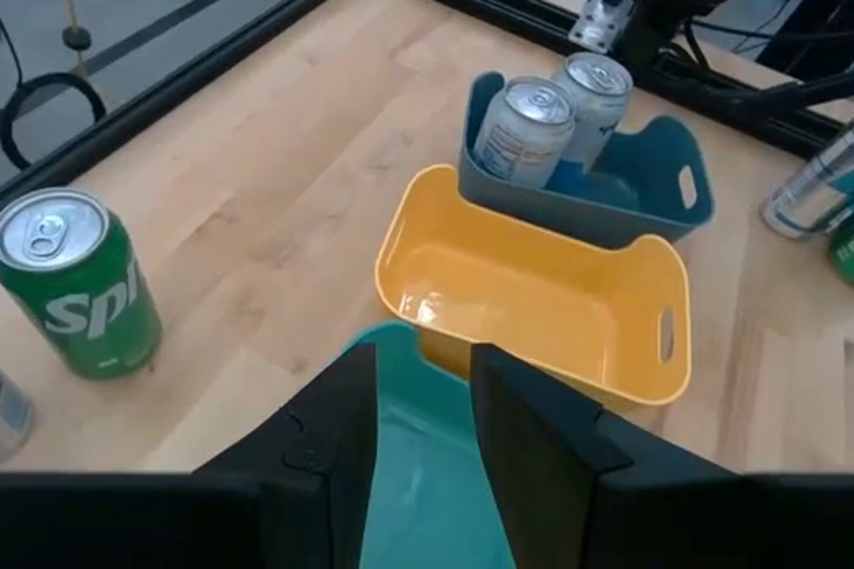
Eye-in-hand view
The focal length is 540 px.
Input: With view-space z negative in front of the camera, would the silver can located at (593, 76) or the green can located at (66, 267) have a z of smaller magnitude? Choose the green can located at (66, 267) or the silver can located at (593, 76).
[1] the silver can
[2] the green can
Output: [2] the green can
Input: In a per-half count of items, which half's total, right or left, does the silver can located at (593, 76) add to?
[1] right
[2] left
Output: [1] right
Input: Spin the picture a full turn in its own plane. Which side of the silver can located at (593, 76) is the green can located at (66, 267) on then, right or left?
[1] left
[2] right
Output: [1] left
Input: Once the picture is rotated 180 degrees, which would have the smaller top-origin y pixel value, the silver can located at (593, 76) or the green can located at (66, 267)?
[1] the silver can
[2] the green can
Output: [2] the green can
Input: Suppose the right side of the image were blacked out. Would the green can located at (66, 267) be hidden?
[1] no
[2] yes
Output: [1] no
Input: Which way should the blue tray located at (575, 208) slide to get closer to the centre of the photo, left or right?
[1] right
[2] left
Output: [2] left
